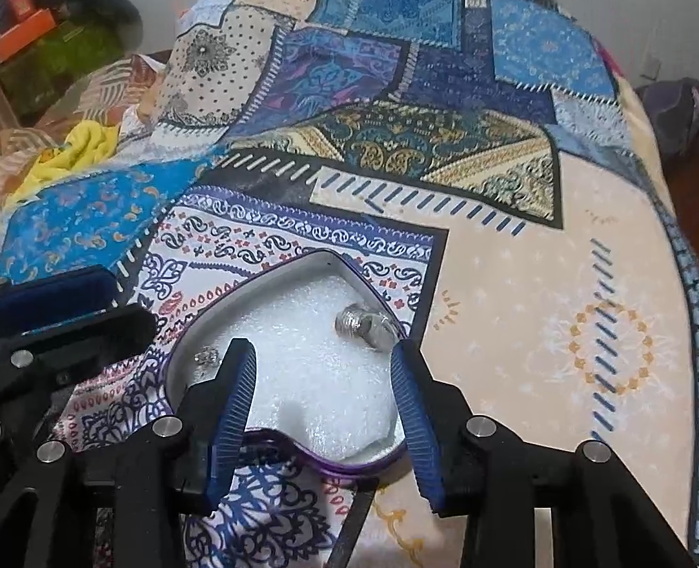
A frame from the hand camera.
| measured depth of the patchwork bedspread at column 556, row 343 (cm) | 18 |
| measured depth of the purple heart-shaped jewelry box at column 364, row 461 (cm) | 13 |
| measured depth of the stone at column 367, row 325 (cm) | 16 |
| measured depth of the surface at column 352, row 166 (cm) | 25 |
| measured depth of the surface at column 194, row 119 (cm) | 48 |
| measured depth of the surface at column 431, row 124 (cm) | 27 |
